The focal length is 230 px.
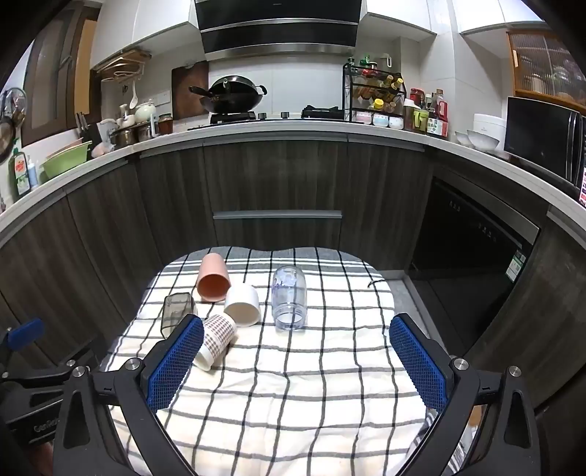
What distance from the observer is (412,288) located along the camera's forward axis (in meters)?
1.067

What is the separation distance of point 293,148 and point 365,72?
661mm

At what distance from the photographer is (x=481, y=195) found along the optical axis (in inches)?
20.79

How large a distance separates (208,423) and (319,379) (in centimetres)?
18.7

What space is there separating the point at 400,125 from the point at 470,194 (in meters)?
0.610

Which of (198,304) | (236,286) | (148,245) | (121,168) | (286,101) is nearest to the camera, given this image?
(236,286)

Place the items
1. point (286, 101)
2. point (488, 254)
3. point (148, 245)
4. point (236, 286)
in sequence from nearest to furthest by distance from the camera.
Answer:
point (236, 286) → point (488, 254) → point (148, 245) → point (286, 101)

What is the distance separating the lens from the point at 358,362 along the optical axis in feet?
1.110

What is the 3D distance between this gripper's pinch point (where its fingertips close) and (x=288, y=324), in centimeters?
29.1

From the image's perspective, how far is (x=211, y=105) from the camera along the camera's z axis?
871mm

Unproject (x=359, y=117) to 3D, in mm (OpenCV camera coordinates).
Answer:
(325, -696, 993)

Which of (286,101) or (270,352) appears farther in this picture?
(286,101)

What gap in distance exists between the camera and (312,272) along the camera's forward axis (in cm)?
54.3

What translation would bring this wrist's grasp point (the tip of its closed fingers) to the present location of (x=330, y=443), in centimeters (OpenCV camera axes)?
(4.6, 22.5, 9.2)

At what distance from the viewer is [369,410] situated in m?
0.261

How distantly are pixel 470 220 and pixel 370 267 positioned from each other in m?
0.433

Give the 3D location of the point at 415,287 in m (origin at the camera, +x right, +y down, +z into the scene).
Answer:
(0.609, 0.183, 1.030)

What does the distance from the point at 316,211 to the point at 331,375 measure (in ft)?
2.489

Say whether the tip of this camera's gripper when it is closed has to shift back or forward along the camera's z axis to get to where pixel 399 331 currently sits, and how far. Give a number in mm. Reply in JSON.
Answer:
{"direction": "back", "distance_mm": 33}

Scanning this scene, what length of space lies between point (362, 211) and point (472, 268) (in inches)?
21.29

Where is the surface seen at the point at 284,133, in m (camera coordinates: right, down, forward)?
(-0.046, -0.457, 0.790)

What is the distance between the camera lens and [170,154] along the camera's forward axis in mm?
811

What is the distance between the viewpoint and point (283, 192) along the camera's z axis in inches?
36.61

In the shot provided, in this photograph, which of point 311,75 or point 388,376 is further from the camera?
point 311,75

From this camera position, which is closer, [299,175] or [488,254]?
[488,254]

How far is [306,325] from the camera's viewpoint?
0.412m

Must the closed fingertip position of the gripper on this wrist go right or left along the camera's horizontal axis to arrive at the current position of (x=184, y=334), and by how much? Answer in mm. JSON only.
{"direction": "left", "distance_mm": 51}
